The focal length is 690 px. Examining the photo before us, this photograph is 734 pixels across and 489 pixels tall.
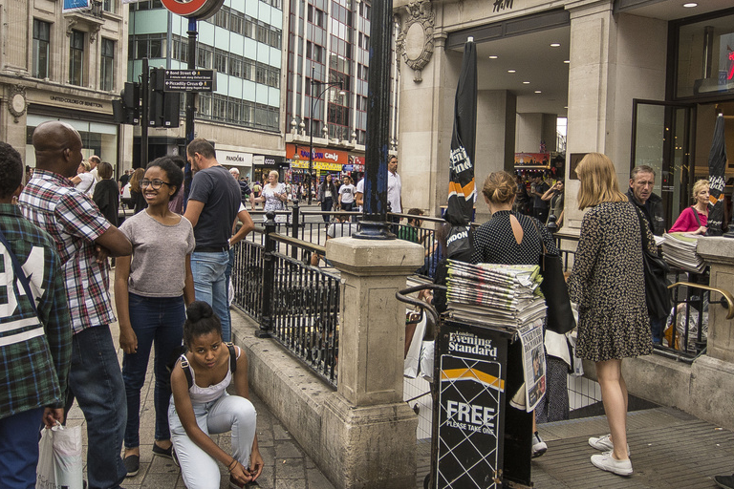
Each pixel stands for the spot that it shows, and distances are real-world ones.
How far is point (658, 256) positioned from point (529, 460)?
3.26 meters

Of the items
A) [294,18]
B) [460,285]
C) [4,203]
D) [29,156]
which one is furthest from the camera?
[294,18]

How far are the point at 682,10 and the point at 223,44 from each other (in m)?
43.0

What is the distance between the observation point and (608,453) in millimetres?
4850

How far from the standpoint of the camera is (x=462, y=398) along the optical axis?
11.7 ft

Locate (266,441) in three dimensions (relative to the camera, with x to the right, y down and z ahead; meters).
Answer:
(-0.74, 1.43, 5.16)

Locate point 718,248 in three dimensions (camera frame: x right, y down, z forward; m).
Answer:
(2.78, 0.02, 5.47)

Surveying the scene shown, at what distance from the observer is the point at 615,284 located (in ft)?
15.1

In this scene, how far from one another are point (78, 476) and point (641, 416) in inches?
176

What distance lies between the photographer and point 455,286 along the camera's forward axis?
3598 millimetres

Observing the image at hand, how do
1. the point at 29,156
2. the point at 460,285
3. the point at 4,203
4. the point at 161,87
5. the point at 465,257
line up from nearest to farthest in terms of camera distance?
the point at 4,203 → the point at 460,285 → the point at 465,257 → the point at 161,87 → the point at 29,156

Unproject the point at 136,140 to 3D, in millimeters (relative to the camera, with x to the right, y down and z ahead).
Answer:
(-14459, -6594, 42863)

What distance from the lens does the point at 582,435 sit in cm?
532

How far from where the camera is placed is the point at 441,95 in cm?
1791

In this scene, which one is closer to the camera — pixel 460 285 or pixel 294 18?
pixel 460 285

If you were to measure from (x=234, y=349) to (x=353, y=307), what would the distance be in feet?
2.59

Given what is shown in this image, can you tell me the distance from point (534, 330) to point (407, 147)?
1497cm

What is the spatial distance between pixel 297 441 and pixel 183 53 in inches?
1780

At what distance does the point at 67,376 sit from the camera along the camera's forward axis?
317 cm

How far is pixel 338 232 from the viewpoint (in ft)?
40.4

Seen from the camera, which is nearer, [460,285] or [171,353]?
[460,285]

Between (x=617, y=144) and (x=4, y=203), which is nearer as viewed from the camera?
(x=4, y=203)

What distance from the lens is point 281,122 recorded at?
6069cm
